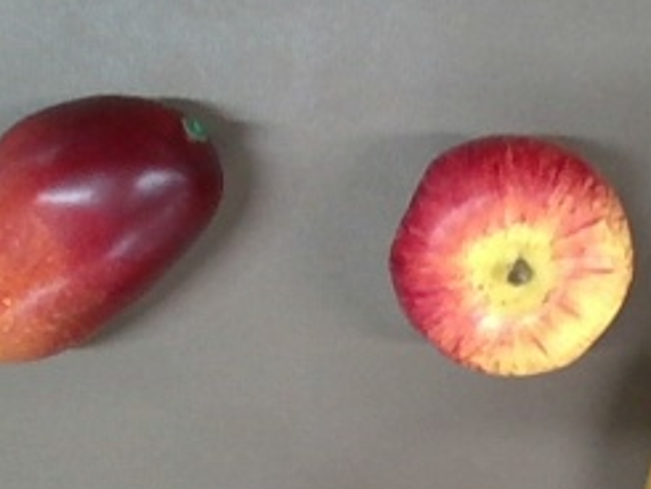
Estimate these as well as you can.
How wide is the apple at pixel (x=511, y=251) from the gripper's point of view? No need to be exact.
Approximately 3 in.
